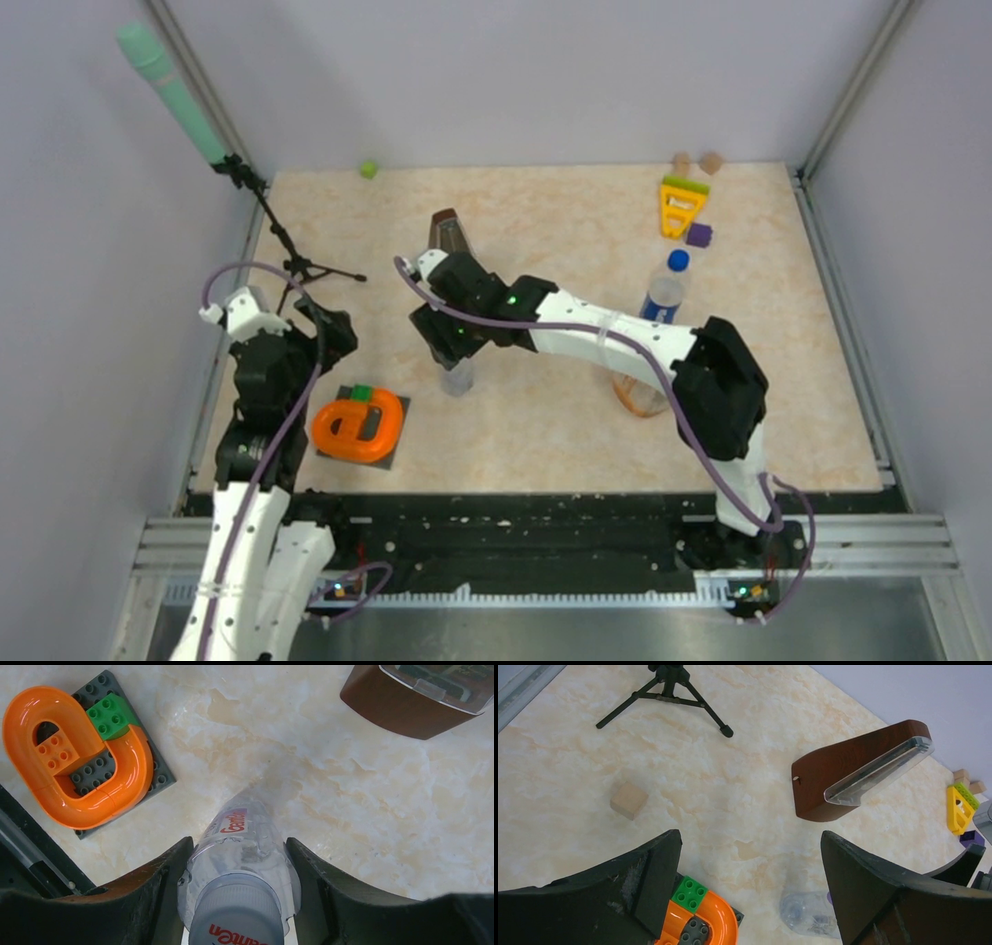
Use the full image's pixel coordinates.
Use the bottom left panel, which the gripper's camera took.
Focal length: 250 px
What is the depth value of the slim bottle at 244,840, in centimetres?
10.9 centimetres
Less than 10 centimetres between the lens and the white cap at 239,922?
Yep
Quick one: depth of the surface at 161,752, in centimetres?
26.0 centimetres
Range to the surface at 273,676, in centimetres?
23.8 centimetres
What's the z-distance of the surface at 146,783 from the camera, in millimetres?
242 millimetres
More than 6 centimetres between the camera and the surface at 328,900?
Yep
